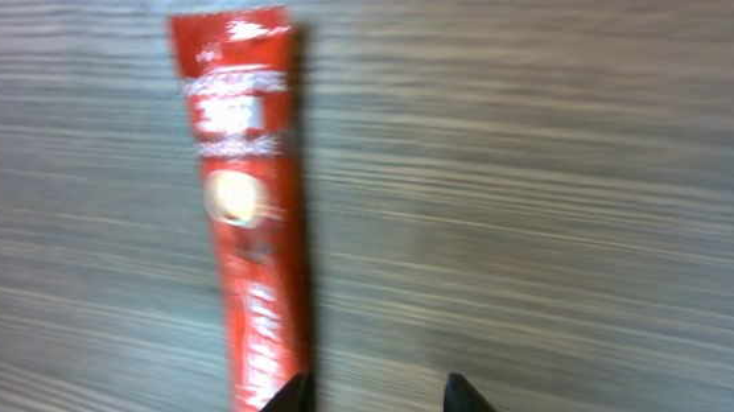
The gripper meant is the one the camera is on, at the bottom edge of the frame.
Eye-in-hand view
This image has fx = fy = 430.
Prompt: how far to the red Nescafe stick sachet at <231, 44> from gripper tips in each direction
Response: It's 4.0 cm to the left, 7.1 cm up and 5.6 cm forward.

